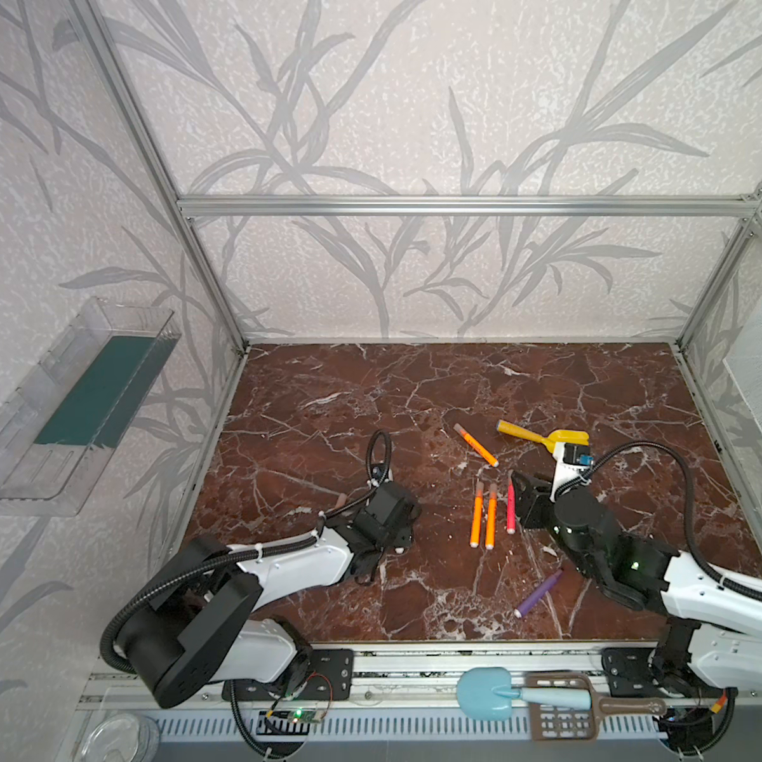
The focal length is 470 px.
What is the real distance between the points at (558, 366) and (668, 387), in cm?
27.0
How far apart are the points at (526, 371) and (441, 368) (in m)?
0.213
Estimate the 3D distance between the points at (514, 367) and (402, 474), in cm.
40.4
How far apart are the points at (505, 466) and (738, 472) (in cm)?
53.0
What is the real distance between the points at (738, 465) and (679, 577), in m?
0.645
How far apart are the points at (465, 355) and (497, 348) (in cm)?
8.9
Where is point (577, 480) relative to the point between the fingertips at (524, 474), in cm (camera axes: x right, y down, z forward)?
5.5, -1.6, -12.8
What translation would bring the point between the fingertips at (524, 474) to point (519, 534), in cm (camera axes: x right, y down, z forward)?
0.9, 13.8, 10.3
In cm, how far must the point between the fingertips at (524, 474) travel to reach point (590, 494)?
20.3
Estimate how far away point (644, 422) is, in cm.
108.2
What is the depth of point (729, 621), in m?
0.525
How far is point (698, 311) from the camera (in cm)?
118.6
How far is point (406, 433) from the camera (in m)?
1.062
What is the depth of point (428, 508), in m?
0.939
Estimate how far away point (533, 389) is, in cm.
114.9
